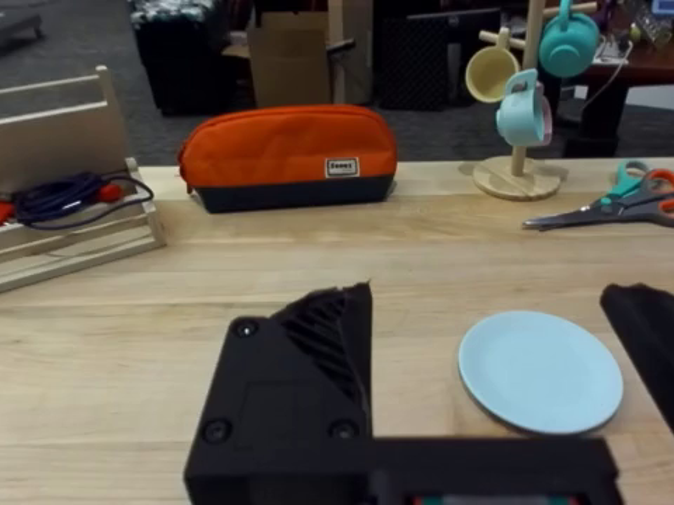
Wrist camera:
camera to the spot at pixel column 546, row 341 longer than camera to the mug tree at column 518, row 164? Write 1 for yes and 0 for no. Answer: 0
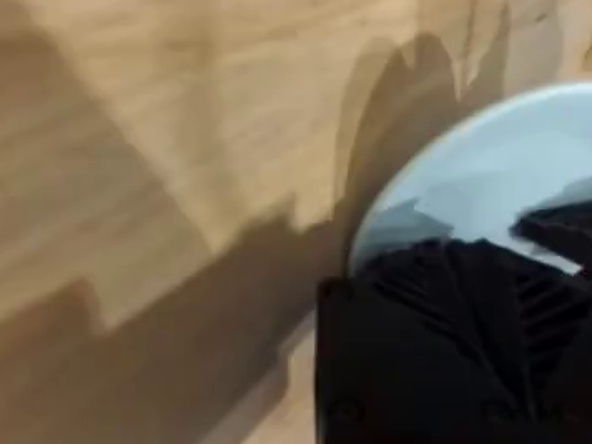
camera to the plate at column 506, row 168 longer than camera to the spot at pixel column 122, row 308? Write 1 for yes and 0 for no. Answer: 1
